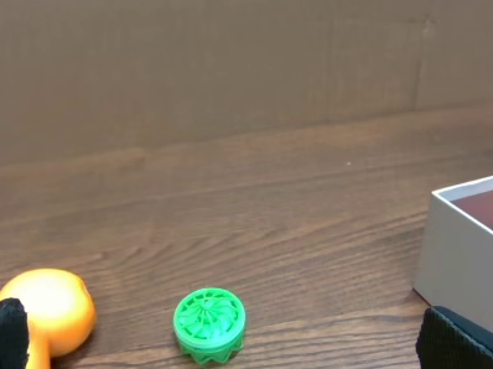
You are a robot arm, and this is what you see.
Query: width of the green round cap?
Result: 5 centimetres
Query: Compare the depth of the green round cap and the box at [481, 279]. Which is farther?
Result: the green round cap
